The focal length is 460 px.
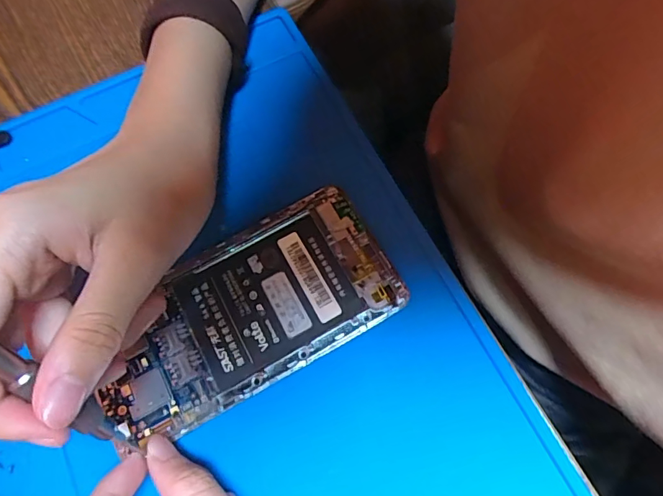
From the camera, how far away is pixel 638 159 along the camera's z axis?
0.790ft

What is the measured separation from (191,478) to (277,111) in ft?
0.603

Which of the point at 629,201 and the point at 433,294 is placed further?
the point at 629,201

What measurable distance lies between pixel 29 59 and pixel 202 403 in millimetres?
234

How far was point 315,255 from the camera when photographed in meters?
0.219

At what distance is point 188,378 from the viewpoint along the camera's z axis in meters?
0.199

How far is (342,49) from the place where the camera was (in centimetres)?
52.4

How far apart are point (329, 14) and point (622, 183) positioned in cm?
35.1

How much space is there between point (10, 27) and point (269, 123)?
7.18 inches

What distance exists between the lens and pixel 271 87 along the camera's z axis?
26.2cm

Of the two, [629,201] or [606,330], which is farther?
[606,330]

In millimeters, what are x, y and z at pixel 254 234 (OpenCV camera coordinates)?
(-37, -7, 223)

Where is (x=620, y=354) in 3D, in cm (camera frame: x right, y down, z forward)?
(18.9, 6.9, 30.2)

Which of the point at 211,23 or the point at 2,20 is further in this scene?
the point at 2,20

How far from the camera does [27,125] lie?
25.5 centimetres

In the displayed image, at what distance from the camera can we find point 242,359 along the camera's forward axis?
20.5cm

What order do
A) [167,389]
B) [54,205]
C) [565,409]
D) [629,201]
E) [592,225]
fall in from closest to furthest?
[54,205] → [167,389] → [629,201] → [592,225] → [565,409]

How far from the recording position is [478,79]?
0.297 meters

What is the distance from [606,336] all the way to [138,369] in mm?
287

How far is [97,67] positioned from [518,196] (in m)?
0.285

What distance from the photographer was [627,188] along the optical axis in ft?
0.827

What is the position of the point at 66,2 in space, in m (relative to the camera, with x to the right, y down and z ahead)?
(-0.167, -0.155, 0.292)

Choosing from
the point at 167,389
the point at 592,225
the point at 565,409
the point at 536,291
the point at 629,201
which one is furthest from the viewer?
the point at 565,409
